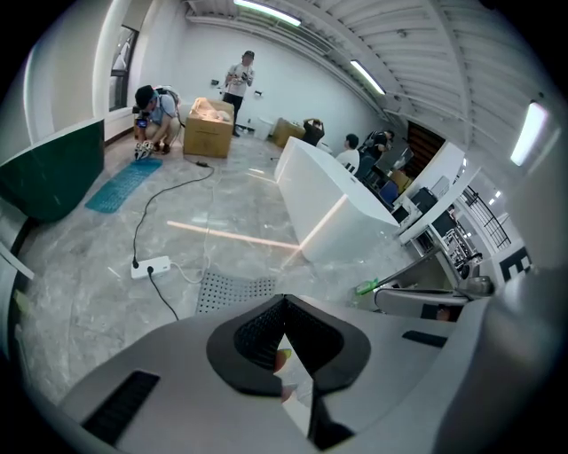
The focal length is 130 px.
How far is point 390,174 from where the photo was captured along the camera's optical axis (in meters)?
2.60

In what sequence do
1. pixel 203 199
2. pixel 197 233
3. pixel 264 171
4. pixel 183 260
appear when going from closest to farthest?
pixel 183 260
pixel 197 233
pixel 203 199
pixel 264 171

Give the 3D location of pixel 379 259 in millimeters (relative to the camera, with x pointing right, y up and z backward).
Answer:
(1332, -419, -1604)

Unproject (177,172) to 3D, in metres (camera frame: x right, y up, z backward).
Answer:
(-1.070, 0.580, -1.102)

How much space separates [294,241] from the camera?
3.768ft

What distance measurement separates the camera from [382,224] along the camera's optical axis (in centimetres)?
85.5

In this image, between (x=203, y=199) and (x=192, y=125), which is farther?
(x=192, y=125)

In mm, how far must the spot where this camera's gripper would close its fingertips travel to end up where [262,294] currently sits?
681

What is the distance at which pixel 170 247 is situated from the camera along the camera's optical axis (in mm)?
677

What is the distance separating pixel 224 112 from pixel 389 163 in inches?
163.73

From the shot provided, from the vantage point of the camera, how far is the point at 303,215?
1141 mm

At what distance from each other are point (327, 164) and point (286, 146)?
74.3 cm

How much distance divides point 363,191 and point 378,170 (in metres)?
2.64

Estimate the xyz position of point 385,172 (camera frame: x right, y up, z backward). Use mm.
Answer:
(2569, 1428, -2741)

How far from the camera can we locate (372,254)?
5.257ft

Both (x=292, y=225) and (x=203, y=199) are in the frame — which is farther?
(x=292, y=225)

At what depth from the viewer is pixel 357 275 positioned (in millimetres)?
1203

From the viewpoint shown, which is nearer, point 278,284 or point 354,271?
point 278,284

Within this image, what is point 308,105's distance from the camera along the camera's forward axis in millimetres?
2944

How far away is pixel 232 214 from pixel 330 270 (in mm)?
963

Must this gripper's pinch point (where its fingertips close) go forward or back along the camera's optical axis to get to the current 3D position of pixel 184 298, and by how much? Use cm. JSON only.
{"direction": "forward", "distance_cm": 44.3}

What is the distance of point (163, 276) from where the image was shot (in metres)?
0.56

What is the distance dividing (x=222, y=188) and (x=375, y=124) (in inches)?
218.58

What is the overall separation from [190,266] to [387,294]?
0.86m

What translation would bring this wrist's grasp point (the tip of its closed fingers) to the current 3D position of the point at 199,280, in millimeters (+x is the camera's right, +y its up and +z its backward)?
(-472, -232, -537)

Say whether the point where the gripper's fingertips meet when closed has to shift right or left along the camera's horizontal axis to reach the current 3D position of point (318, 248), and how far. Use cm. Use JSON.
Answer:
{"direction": "right", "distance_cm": 25.7}

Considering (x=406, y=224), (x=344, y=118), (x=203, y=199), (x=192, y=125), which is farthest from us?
(x=344, y=118)
